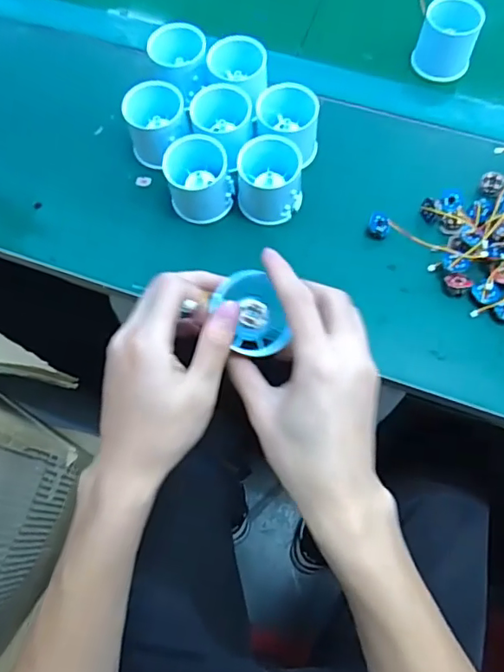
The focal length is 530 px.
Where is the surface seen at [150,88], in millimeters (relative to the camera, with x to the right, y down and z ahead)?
(-87, -212, 452)

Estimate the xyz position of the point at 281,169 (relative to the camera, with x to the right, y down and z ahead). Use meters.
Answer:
(0.026, -0.147, 0.466)

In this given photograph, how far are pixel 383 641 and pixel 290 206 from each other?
327mm

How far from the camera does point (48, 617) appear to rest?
30.7 cm

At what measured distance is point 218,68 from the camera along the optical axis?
0.468 m

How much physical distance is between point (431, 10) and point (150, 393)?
0.448 m

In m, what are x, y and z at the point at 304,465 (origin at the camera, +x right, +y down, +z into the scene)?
(0.029, 0.072, 0.291)

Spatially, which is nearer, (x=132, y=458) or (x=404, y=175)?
(x=132, y=458)

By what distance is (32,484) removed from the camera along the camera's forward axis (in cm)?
43.6

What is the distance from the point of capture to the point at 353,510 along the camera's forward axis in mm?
295

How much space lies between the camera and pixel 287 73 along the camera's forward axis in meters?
0.496

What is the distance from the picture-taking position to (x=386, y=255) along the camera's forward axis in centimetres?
44.8

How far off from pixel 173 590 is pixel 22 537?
0.161 meters

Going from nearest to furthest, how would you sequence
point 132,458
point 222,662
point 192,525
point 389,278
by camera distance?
point 132,458 < point 389,278 < point 222,662 < point 192,525

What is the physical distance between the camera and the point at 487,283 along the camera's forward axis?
16.64 inches

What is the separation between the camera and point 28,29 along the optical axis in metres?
0.542

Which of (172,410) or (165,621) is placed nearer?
(172,410)

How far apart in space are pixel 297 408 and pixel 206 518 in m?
0.331

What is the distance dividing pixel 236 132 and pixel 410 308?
0.683ft

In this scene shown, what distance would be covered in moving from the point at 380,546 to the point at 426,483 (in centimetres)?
31.4

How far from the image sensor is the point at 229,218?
0.466 m

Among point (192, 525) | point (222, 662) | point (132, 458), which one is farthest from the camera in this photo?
point (192, 525)

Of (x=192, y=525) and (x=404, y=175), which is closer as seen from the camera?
(x=404, y=175)
